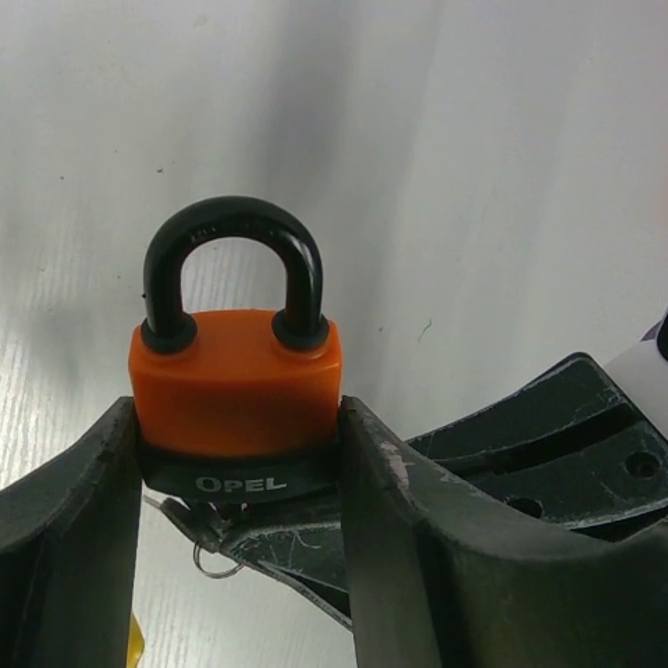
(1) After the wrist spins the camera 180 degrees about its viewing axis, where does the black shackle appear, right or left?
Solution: right
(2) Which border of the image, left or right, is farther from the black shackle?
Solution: right
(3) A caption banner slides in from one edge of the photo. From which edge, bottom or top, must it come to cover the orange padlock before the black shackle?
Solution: bottom
